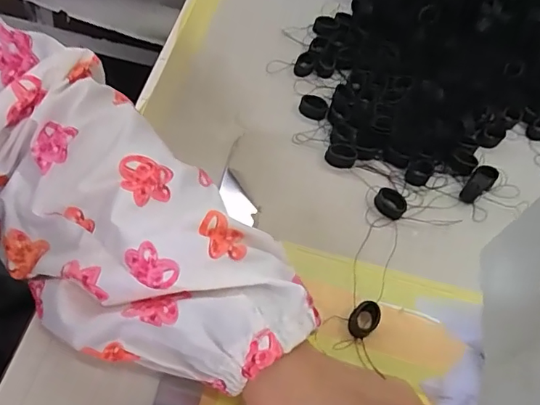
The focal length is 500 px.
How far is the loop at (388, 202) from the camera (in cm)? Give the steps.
Opposite edges: (377, 193), (404, 213)
Real span: about 2.2 cm
Span in the image = sqrt((404 - 377)^2 + (213 - 193)^2) = 34 px
Depth = focal length * real span / span in the image = 500 * 2.2 / 34 = 32.4 cm
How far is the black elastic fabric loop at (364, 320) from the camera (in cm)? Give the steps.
Opposite edges: (363, 301), (363, 339)
Real span: about 2.2 cm
Span in the image = 339 - 301 = 38 px
Depth = focal length * real span / span in the image = 500 * 2.2 / 38 = 28.9 cm
